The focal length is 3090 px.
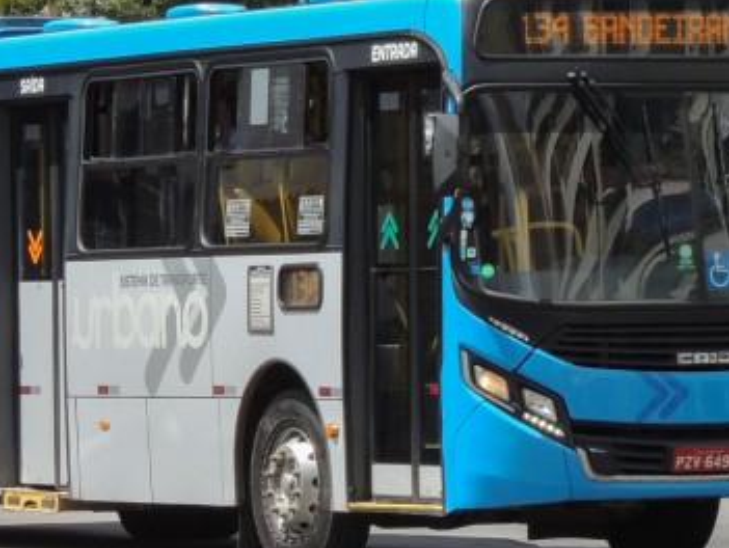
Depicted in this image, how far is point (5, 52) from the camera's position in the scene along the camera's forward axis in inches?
748

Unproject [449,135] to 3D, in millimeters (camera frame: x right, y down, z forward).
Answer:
(415, -673, 15063)

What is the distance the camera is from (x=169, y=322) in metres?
17.5

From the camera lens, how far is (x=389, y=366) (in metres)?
16.0

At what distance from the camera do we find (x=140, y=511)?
20.1 m

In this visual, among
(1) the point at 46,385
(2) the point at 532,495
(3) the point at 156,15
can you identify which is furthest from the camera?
(3) the point at 156,15

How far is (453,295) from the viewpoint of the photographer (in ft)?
50.4

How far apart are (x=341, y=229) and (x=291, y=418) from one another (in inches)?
44.5

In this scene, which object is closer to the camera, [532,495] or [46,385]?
[532,495]

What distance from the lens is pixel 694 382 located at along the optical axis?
15418mm

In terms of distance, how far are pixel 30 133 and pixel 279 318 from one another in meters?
3.03

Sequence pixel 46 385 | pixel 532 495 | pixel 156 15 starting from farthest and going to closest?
pixel 156 15, pixel 46 385, pixel 532 495

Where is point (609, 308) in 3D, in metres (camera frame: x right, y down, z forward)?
(1.21, 0.17, 15.31)

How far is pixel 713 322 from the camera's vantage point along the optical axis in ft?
50.7

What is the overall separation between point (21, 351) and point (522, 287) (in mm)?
4691

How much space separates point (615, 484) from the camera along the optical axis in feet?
50.1

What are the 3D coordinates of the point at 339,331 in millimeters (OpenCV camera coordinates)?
(-129, 296, 16027)

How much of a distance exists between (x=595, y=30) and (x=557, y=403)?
76.5 inches

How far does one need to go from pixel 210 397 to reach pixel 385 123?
2090 millimetres

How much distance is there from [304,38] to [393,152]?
0.91 meters

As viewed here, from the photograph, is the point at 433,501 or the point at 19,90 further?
the point at 19,90

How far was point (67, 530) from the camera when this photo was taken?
72.4ft
